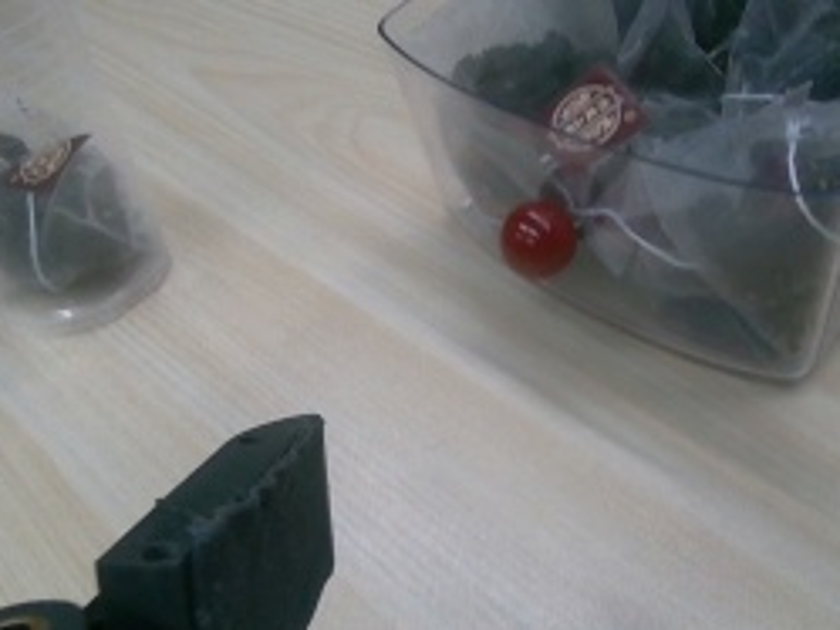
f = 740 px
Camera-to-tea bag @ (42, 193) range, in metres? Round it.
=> 0.18 metres
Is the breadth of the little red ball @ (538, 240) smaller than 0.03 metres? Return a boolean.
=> True
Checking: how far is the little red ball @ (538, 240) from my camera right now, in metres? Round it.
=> 0.16 metres
